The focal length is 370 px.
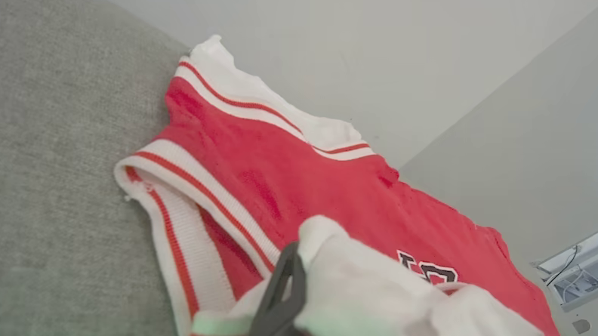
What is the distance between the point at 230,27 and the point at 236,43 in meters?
0.021

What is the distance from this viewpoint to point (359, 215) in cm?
21.5

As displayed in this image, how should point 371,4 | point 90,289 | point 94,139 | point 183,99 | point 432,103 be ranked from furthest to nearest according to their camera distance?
1. point 432,103
2. point 371,4
3. point 183,99
4. point 94,139
5. point 90,289

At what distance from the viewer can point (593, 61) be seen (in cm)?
58.8

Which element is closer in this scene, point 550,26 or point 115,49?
point 115,49

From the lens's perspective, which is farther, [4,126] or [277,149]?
[277,149]

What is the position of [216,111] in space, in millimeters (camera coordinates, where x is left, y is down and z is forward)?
(41, -29, 190)

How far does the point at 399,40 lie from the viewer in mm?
502

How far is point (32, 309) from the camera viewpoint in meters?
0.091

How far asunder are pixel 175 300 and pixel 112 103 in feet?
0.293

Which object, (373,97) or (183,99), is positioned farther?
(373,97)

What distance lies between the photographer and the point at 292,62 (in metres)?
0.497

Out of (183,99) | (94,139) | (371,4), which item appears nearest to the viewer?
(94,139)

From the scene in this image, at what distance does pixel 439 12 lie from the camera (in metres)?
0.483

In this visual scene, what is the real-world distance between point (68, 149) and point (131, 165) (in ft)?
0.068

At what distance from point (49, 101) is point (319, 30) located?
384mm

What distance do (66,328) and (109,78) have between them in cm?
11.1

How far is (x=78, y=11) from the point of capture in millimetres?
190

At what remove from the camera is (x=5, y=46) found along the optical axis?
14.3 centimetres

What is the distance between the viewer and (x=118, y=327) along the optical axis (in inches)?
3.94

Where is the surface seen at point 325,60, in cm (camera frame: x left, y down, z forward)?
(-3.7, -14.5, 50.3)

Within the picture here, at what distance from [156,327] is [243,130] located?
0.111 m

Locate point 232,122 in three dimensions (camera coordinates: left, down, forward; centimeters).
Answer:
(3.4, -2.3, 19.3)
